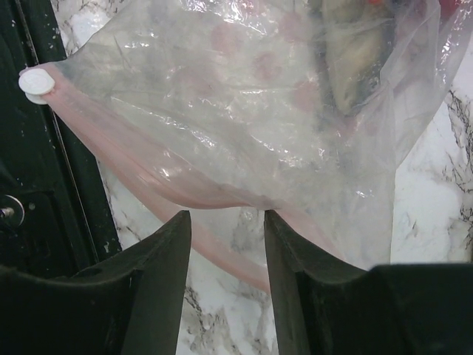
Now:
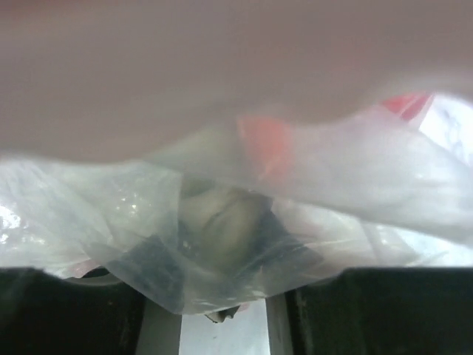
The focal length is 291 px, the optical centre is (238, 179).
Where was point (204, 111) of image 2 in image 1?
out of view
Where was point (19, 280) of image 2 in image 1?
on the gripper
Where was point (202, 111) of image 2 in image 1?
out of view
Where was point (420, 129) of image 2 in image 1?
out of view
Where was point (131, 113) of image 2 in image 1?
out of view
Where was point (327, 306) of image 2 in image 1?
on the gripper
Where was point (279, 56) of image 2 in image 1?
out of view
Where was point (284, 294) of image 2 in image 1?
on the gripper
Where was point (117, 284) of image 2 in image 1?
on the gripper
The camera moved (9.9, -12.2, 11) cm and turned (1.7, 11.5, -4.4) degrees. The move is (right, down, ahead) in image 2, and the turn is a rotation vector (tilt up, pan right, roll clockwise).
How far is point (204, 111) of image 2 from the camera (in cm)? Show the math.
Same point in image 1: out of view, so can't triangulate
Depth by eye ≈ 18.8 cm
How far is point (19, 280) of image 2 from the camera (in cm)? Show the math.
Same point in image 1: it moves with the camera, so can't triangulate
Depth by eye ≈ 3.5 cm
